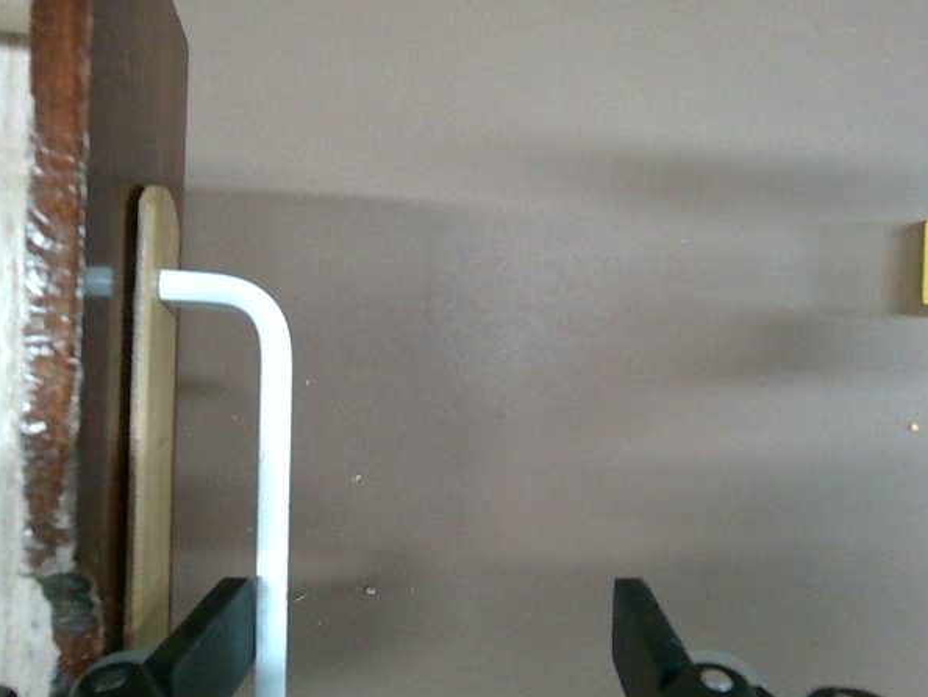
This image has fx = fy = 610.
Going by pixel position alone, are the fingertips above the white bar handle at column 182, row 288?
No.
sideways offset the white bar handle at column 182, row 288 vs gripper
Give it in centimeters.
Left by 5.6 cm.
